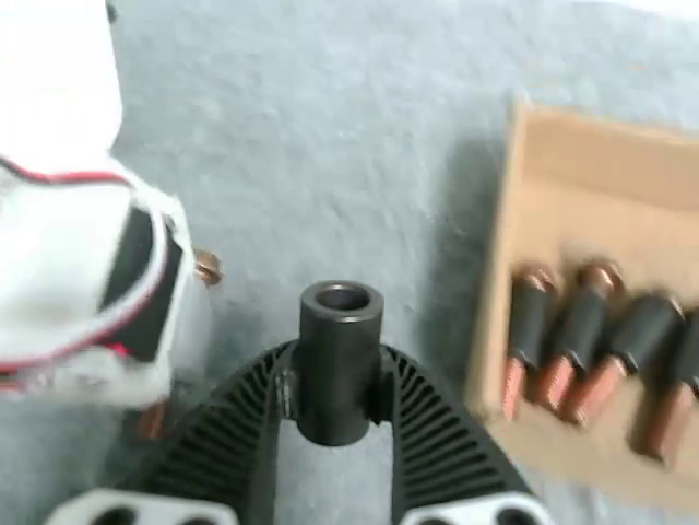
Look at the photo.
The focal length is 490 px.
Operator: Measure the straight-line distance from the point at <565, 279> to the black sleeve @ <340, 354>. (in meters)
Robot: 0.151 m
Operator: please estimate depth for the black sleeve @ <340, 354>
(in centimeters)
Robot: 10.6 cm
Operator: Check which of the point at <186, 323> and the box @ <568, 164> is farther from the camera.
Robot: the box @ <568, 164>
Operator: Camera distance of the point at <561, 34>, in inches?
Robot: 13.8 in
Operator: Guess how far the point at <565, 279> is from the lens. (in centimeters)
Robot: 22.2 cm
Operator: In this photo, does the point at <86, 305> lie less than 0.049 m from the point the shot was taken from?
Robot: no
